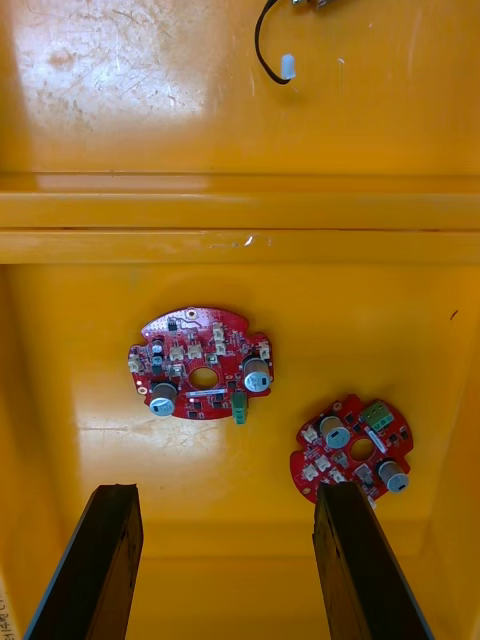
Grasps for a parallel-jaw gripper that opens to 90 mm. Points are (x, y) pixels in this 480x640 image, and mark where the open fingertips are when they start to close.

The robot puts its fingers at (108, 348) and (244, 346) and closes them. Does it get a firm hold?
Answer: No

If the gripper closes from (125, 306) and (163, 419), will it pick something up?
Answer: Yes

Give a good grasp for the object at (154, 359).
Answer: [[255, 300], [256, 420]]

